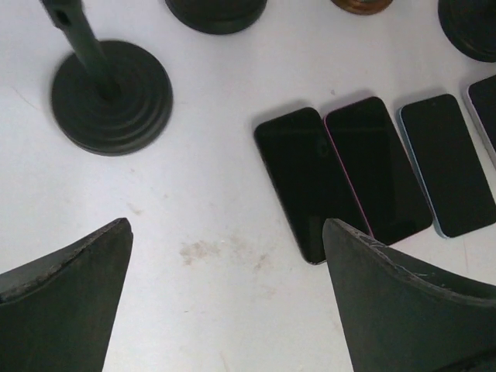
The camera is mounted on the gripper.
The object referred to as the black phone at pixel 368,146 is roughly 14.5 cm long.
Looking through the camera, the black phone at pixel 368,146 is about 33.8 cm away.
